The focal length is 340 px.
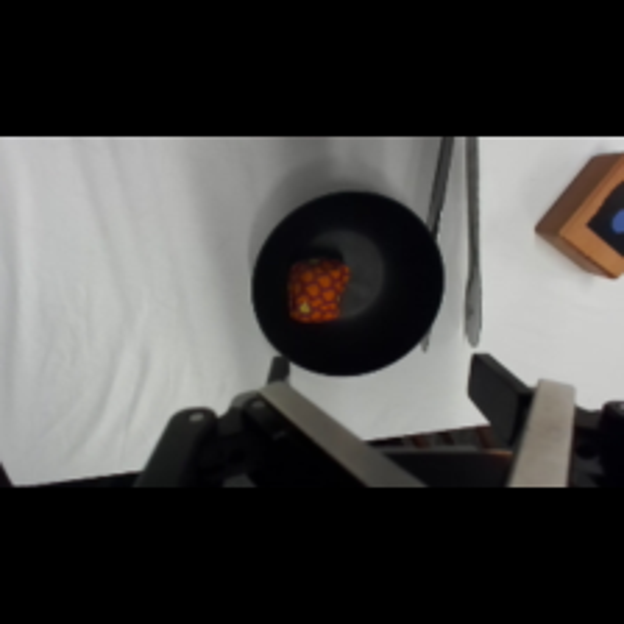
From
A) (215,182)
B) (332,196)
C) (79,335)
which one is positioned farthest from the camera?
(79,335)

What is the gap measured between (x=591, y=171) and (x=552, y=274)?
0.346ft

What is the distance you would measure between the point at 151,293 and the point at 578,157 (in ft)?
1.481

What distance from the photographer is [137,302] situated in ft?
1.169

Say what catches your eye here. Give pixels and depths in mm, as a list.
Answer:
- ball [318,291]: 333 mm
- bowl [396,285]: 353 mm

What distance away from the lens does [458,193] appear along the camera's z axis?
0.338 meters

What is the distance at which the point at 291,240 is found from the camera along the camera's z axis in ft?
1.066

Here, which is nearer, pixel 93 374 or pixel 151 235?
pixel 151 235

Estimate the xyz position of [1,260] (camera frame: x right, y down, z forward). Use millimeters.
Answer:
(-308, -55, 333)

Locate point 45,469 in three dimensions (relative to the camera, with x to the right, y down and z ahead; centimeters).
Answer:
(-33.3, 19.2, 42.0)

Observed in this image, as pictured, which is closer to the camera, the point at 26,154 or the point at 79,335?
the point at 26,154

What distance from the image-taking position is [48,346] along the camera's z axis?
0.366 m

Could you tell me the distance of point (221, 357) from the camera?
0.384m

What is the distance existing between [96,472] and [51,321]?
0.205 m

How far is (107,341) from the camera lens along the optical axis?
0.369 metres

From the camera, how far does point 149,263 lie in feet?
1.127

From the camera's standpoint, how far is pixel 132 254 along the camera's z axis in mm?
339

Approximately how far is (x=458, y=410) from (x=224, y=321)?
31.1cm
